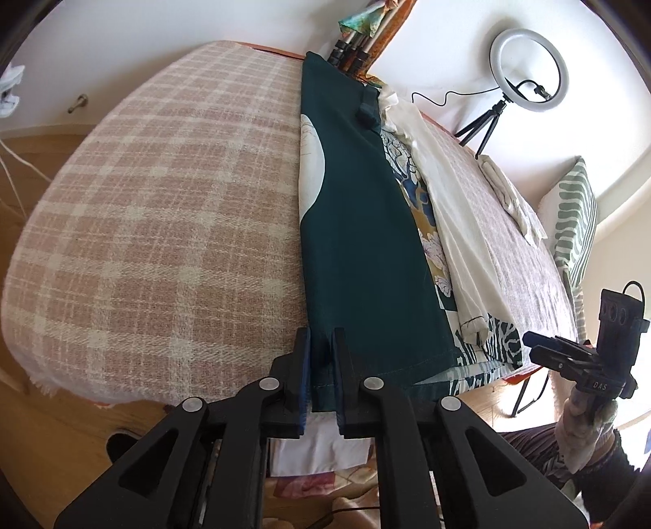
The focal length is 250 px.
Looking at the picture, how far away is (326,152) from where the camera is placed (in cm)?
20.3

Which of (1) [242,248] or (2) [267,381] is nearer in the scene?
(2) [267,381]

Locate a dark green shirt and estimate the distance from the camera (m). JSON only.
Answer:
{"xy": [358, 243], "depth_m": 0.167}

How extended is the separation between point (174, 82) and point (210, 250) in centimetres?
23.9

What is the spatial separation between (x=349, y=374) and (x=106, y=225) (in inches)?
6.00

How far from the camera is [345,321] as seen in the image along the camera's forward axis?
0.14 metres

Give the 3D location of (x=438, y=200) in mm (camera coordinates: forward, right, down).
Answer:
(248, 131, -76)

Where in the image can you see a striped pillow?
[577,215]

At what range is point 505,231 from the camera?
1.145ft

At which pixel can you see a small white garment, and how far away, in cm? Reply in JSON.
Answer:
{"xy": [508, 191], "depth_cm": 41.1}

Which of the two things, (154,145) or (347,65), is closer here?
(154,145)

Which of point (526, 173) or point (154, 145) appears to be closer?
point (154, 145)

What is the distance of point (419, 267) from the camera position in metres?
0.18

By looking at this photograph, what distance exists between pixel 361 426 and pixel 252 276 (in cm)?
9.4

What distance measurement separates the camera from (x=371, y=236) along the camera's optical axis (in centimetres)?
17.4

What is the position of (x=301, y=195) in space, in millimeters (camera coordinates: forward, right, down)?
(169, -13, -52)

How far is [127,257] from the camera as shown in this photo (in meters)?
0.11

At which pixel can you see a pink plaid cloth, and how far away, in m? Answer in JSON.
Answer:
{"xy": [162, 212], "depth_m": 0.125}

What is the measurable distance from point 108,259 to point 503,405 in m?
1.14

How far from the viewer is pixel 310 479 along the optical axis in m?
0.34

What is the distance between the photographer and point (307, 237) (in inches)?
5.98

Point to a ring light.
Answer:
[529,68]
